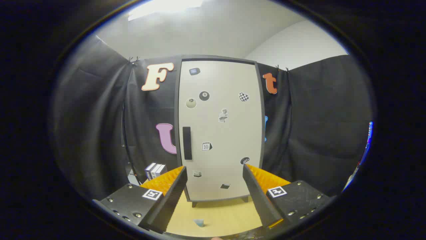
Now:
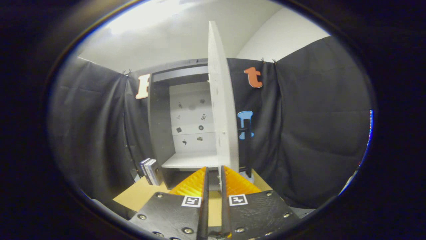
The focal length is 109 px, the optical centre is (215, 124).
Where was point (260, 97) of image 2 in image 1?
[274, 104]
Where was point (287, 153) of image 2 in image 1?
[293, 157]
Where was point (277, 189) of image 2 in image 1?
hidden
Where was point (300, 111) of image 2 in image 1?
[308, 119]
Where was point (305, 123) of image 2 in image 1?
[312, 131]
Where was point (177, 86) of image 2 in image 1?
hidden
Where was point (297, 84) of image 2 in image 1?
[308, 94]
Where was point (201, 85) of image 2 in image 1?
hidden
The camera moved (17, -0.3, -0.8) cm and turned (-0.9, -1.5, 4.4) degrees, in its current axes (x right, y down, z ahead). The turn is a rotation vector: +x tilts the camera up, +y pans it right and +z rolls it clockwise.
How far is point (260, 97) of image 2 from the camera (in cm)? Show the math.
Match in image 1: (274, 104)
Lens distortion: too large to triangulate
Depth ≈ 100.2 cm
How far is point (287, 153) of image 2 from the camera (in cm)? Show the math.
Match in image 1: (293, 157)
Lens distortion: too large to triangulate
Depth ≈ 93.6 cm
